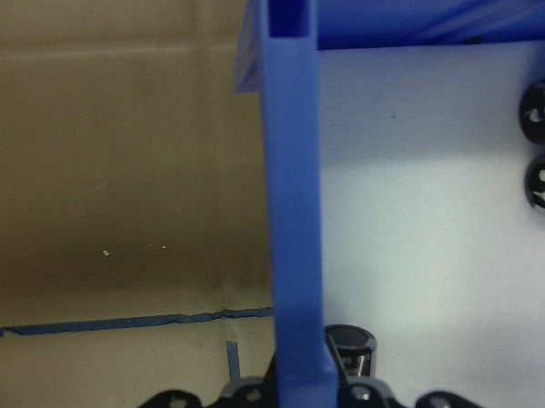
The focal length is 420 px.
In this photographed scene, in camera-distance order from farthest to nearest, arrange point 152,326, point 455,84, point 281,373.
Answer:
point 152,326 > point 455,84 > point 281,373

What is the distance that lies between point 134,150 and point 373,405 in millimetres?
296

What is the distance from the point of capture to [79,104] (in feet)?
1.111

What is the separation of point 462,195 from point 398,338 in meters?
0.129

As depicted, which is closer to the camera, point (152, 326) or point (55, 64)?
point (55, 64)

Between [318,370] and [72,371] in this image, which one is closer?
[318,370]

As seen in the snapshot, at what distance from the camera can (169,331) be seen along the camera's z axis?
389 mm

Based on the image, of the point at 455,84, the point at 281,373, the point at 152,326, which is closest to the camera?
the point at 281,373

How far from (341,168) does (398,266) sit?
3.75 inches

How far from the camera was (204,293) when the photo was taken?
38.2cm

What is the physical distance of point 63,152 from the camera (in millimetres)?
347

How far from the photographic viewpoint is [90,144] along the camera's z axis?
1.136 feet

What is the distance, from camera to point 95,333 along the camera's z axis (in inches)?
15.19

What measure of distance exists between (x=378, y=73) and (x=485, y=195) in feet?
0.424

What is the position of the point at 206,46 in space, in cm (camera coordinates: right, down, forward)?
(-5.2, -12.5, 33.4)

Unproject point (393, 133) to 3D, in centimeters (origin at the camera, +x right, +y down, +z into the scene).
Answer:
(9.1, -5.3, 31.6)

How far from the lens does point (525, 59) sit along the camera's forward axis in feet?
1.009

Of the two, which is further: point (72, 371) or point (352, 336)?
point (72, 371)

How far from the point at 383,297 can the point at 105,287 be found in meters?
0.242

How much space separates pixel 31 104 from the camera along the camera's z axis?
337 mm

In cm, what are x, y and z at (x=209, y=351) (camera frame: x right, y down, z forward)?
(-5.9, 13.9, 39.6)

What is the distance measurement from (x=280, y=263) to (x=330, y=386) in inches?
1.50

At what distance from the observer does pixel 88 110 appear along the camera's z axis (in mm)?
340
